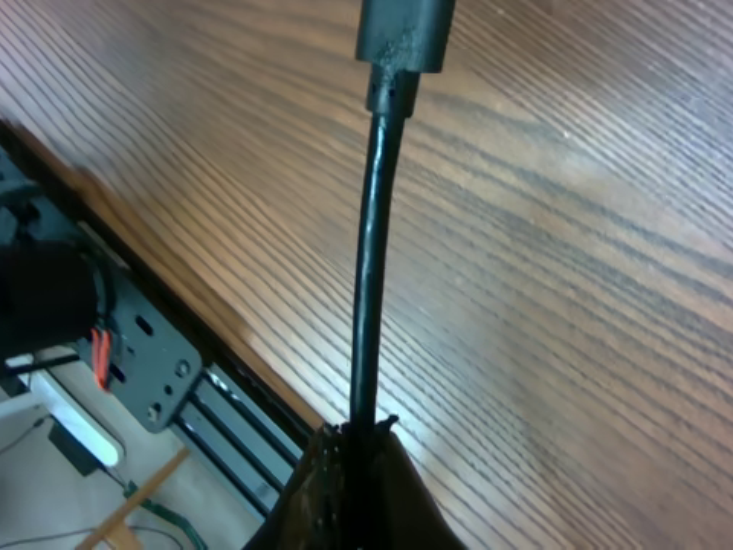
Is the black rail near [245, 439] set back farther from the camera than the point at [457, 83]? yes
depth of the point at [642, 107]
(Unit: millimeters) 207 millimeters
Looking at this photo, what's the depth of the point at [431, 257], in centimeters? 25.0 centimeters
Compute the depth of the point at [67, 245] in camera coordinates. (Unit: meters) 0.289 meters
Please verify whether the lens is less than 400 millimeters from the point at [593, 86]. yes
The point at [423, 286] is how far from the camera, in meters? 0.253 meters
